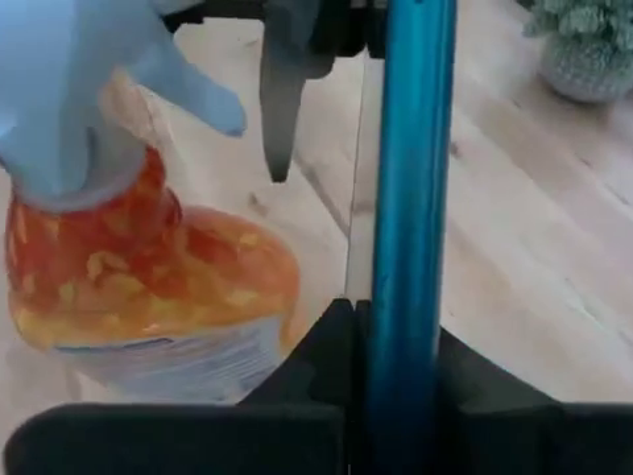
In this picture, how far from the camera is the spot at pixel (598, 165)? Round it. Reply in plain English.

Measured from the camera, the spot at pixel (598, 165) is 39 cm away.

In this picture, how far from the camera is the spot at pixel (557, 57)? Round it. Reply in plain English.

Measured from the camera, the spot at pixel (557, 57) is 39 cm away.

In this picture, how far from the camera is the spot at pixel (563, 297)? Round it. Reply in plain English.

Measured from the camera, the spot at pixel (563, 297) is 32 cm away.

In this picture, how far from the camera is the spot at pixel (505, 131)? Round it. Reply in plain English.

Measured from the camera, the spot at pixel (505, 131) is 41 cm away.

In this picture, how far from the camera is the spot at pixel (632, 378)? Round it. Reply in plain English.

Measured from the camera, the spot at pixel (632, 378) is 29 cm away.

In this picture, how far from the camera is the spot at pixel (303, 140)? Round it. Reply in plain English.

Measured from the camera, the spot at pixel (303, 140) is 41 cm away.

